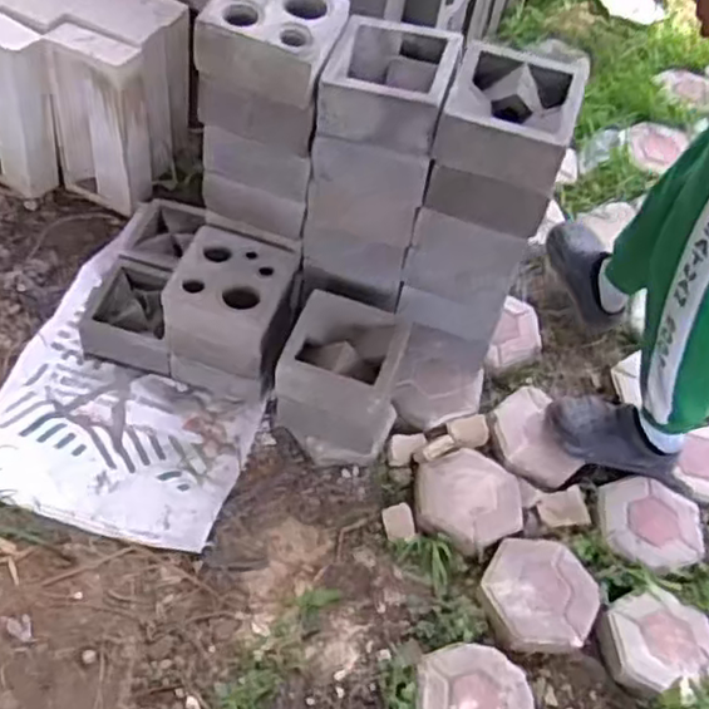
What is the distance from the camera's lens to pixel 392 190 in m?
1.46

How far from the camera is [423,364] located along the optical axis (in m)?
1.73

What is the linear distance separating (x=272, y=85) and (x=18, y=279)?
33.27 inches

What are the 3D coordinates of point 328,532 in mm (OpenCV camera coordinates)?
(-50, 340, 1548)

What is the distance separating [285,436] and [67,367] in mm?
491

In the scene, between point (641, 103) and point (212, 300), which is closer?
point (212, 300)

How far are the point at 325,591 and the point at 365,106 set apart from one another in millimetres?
843

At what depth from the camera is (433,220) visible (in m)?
1.47

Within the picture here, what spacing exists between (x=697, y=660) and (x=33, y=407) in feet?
4.35

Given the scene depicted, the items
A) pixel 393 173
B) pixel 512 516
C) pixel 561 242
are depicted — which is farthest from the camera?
pixel 561 242

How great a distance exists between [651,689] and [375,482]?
594 millimetres

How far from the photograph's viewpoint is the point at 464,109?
1.32 metres

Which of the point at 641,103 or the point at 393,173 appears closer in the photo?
the point at 393,173

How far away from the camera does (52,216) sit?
6.503 ft

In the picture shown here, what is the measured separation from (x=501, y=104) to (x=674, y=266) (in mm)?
367

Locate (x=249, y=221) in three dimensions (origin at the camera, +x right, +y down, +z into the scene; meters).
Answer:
(-0.205, -0.257, 1.595)

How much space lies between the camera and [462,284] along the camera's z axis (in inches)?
61.24

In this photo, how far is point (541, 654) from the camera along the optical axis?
1444 millimetres

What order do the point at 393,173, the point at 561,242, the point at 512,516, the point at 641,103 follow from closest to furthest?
the point at 393,173
the point at 512,516
the point at 561,242
the point at 641,103

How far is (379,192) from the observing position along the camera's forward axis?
4.821 feet

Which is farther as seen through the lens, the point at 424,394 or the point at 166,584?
the point at 424,394

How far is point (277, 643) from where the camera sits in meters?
1.38

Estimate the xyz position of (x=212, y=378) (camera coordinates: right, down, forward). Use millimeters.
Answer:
(-296, 50, 1692)
